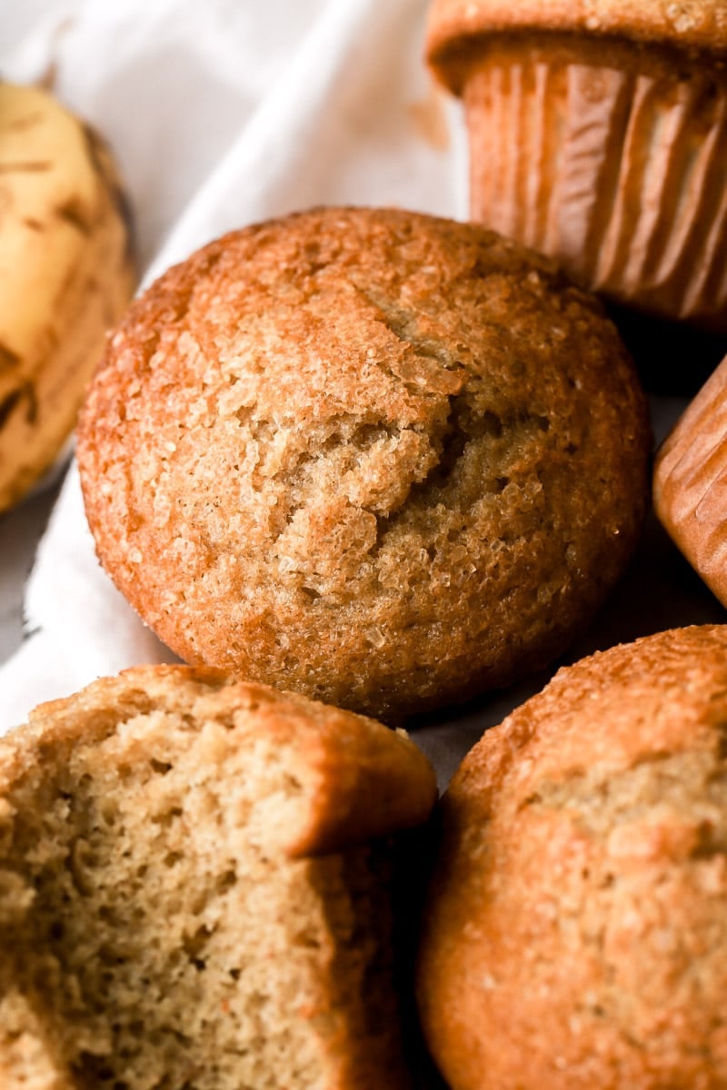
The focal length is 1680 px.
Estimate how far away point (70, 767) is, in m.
0.20
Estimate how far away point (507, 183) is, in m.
0.26
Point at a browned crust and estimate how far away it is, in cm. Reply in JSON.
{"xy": [365, 457], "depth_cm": 21.3}
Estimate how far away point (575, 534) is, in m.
0.22
